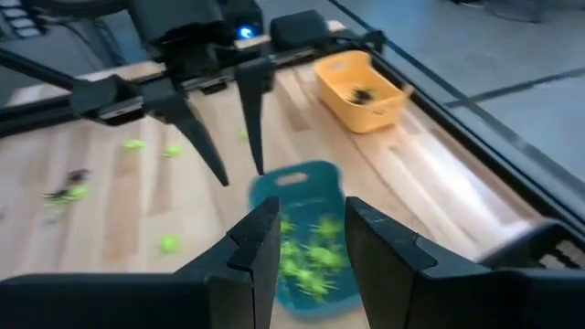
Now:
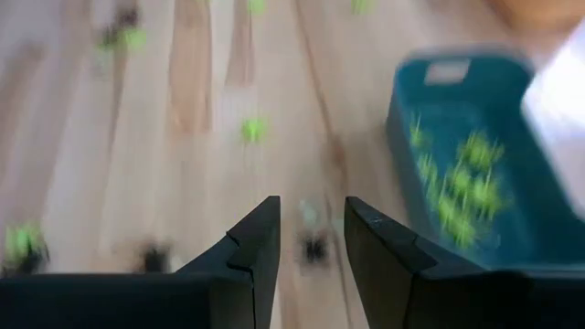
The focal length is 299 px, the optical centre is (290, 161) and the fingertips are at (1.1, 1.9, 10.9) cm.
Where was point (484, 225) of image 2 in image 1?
[332, 278]
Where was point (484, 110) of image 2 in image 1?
[326, 197]
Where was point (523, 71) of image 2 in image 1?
[334, 169]
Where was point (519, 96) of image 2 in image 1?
[336, 186]
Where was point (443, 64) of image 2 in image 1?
[284, 175]
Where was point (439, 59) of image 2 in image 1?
[279, 173]
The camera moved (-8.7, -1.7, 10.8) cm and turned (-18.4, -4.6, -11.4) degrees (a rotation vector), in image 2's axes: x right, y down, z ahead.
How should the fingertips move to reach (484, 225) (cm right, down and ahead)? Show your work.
Same point in image 1: (332, 278)
Lens distortion: small
Without the rotation = (332, 278) rotated by (18.4, 4.6, 11.4) degrees = (339, 186)
Parallax in x = 339 − 484 = -145 px
Pixels from centre = 339 − 290 = 49 px
Depth = (focal length × move right − pixels from centre × move ahead) / parallax = (299 × (-8.7) − 49 × 10.8) / (-145) = (-2601.3 − 529.2) / (-145) = -3130.5 / (-145) = 21.6 cm
Right of the camera ≈ 14.2 cm
Down from the camera ≈ 4.7 cm
From the fingertips = (right, down, depth) − fingertips = (14.2, 4.7, 21.6) − (1.1, 1.9, 10.9) = (13.1, 2.8, 10.7) cm
If I closed now, would that point be between the fingertips? no
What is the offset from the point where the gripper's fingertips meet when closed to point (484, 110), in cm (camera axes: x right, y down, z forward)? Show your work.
Same point in image 1: (326, 197)
Lens distortion: small
Without the rotation = (326, 197) rotated by (18.4, 4.6, 11.4) degrees = (353, 110)
Parallax in x = 353 − 484 = -131 px
Pixels from centre = 353 − 290 = 63 px
Depth = (focal length × move right − pixels from centre × move ahead) / parallax = (299 × (-8.7) − 63 × 10.8) / (-131) = (-2601.3 − 680.4) / (-131) = -3281.7 / (-131) = 25.1 cm
Right of the camera ≈ 16.6 cm
Down from the camera ≈ -4.4 cm
From the fingertips = (right, down, depth) − fingertips = (16.6, -4.4, 25.1) − (1.1, 1.9, 10.9) = (15.5, -6.3, 14.2) cm
If I closed now, would that point be between the fingertips? no
